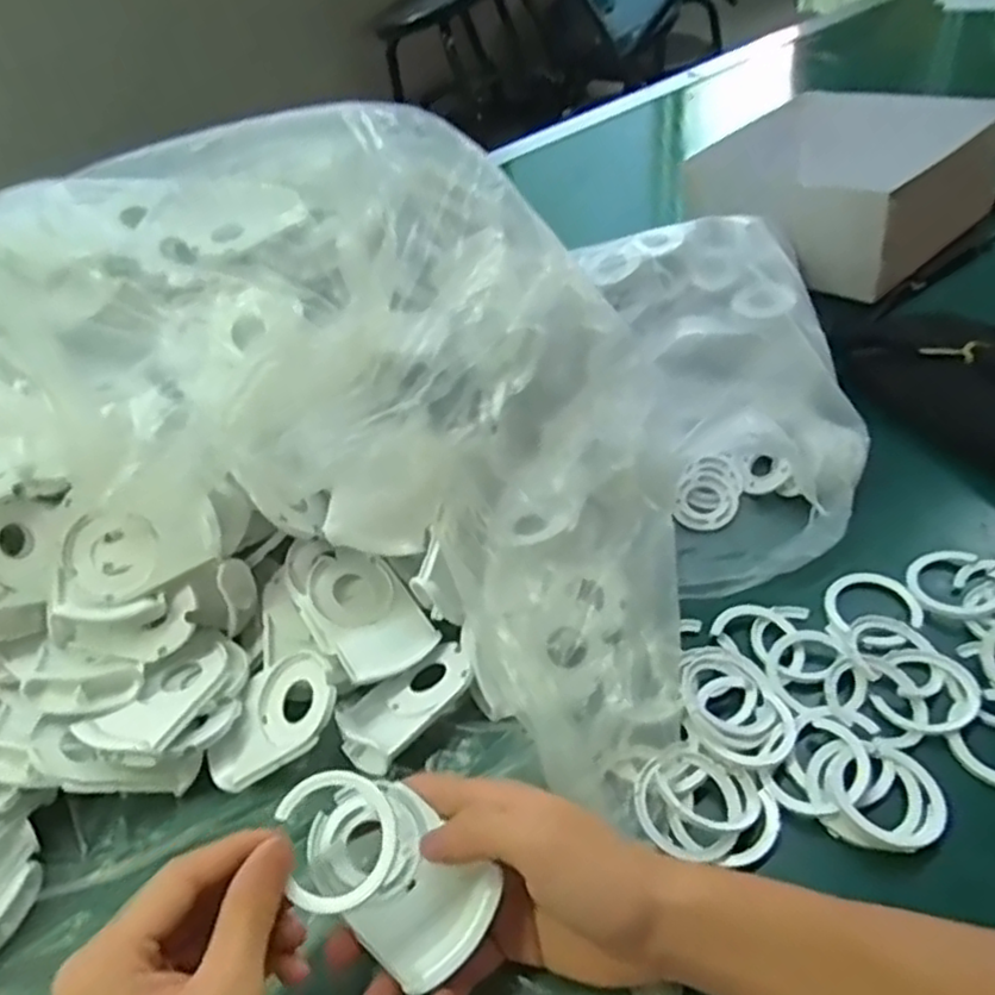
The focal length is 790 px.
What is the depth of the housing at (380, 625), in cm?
46.1
